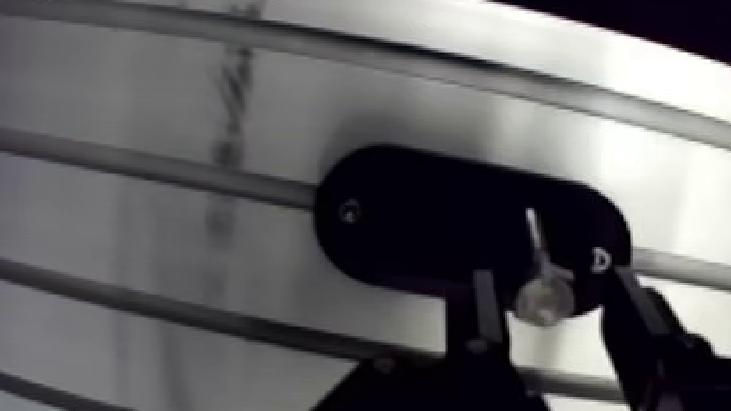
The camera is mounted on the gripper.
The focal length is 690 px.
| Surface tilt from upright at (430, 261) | 84° |
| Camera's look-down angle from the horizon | 78° |
